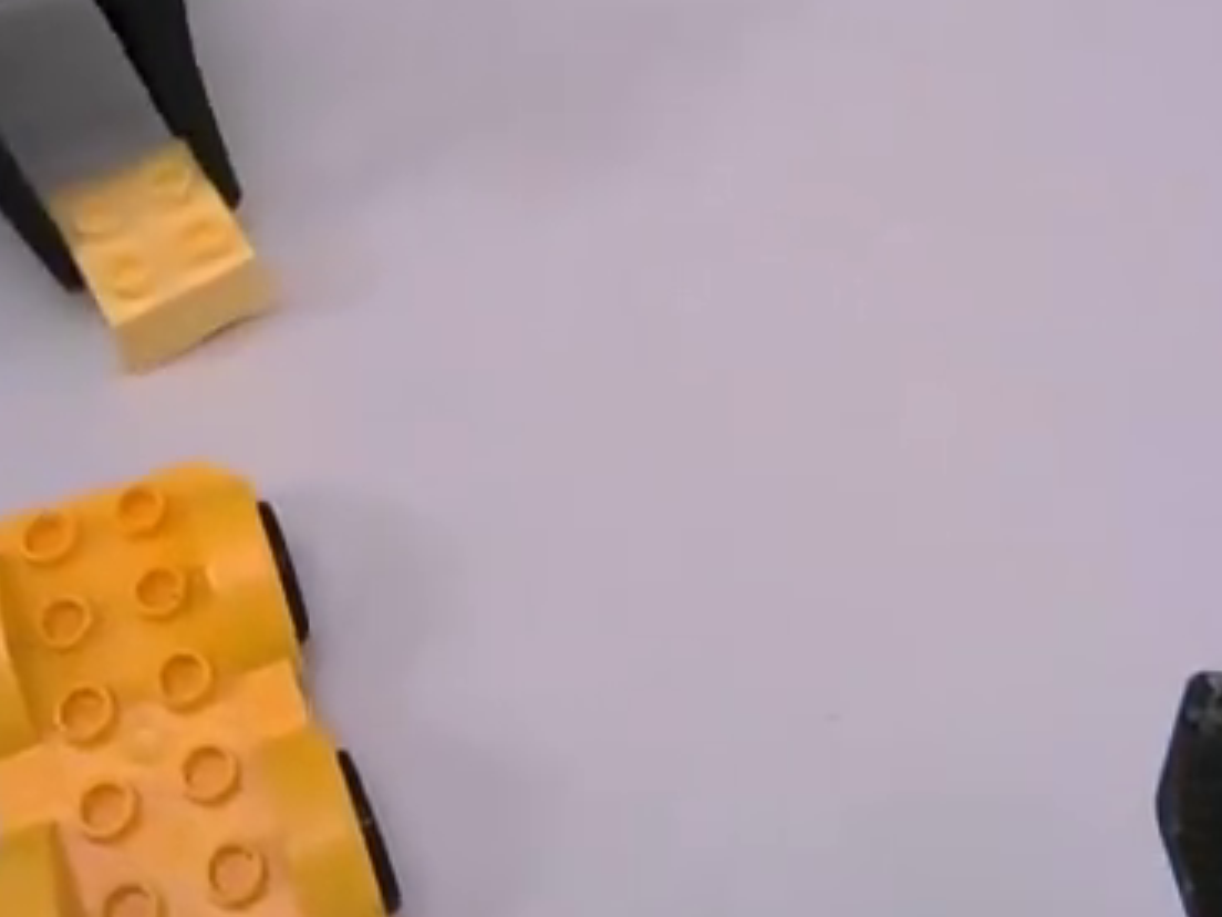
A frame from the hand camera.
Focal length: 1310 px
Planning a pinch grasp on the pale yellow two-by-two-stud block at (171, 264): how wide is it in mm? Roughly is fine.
31 mm
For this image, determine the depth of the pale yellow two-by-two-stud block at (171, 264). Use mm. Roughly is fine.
262 mm
